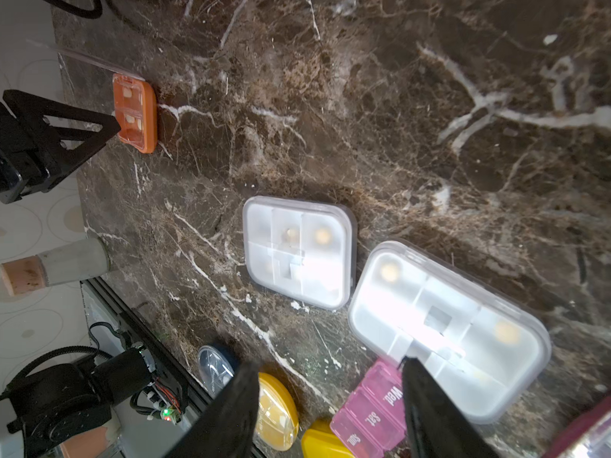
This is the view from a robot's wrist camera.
To aim the arm at the orange pillbox, jog it 8.1 inches left and 3.3 inches up.
Along the tool axis, the orange pillbox sits beyond the tool tip by 9.1 inches.
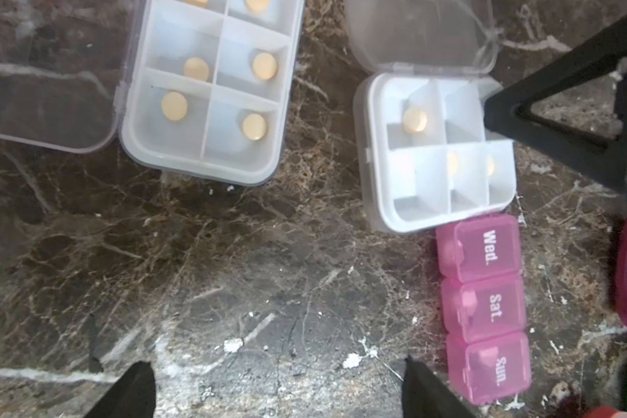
Along the tool axis, the marble sits beyond the tool tip by 1.9 inches.
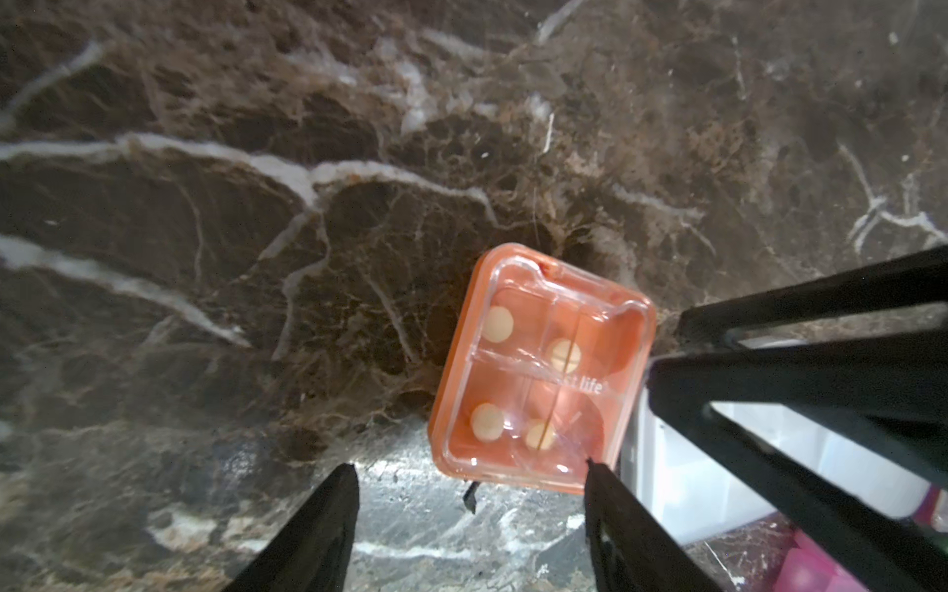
Along the tool axis, the orange pillbox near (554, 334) sits beyond the tool tip by 1.3 inches.
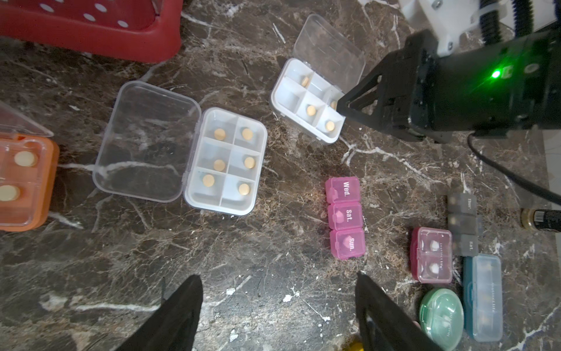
Along the tool axis, the marble sits beyond the tool tip by 2.0 inches.
